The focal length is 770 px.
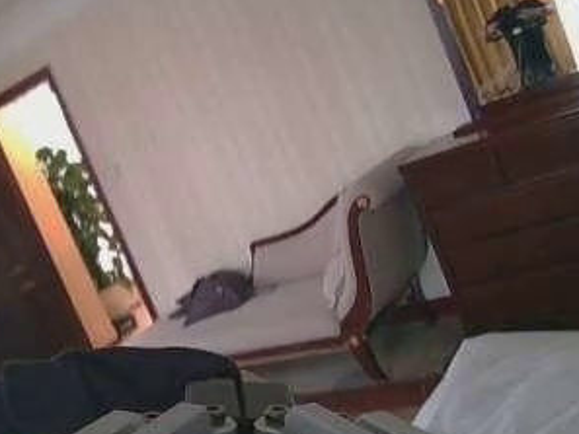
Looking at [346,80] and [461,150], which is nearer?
[461,150]

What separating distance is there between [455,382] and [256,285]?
2.608 metres

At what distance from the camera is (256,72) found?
12.887 ft

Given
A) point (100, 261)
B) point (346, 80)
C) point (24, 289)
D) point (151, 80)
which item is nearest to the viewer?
point (346, 80)

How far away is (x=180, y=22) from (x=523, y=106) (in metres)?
1.803

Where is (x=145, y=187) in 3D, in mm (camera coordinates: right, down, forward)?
(-867, -174, 4504)

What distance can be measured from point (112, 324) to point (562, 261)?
3.554 m

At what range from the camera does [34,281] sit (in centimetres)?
512.1

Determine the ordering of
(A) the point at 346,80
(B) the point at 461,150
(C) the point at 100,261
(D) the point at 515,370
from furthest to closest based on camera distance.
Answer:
(C) the point at 100,261
(A) the point at 346,80
(B) the point at 461,150
(D) the point at 515,370

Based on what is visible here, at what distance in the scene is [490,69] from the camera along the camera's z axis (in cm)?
338.9

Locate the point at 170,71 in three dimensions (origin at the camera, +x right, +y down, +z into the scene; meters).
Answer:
(-0.658, -0.802, 4.155)

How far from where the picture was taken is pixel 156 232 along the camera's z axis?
180.23 inches

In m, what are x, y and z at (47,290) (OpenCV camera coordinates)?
(-1.687, 0.519, 5.172)

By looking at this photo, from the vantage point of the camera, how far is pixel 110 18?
4.218 meters

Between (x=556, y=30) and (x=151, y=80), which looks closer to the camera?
(x=556, y=30)

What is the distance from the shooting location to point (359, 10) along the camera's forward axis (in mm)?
3580

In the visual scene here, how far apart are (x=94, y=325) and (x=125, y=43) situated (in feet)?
7.301

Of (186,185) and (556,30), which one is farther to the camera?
(186,185)

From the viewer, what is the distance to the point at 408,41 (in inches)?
139.09

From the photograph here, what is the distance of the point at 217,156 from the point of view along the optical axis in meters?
4.204

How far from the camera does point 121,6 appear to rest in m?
4.158

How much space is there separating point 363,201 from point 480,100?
0.774 meters

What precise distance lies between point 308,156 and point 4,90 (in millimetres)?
2170
